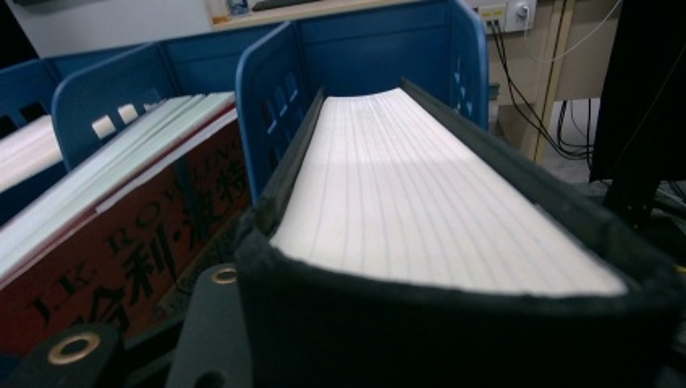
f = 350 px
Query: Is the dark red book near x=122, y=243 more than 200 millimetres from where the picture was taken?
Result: no
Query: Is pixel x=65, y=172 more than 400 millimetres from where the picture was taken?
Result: no
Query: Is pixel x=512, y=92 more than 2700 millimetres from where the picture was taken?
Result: no
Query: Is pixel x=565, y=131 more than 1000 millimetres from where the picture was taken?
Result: yes
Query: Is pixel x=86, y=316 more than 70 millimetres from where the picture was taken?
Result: yes
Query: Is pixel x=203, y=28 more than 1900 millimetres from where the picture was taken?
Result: no
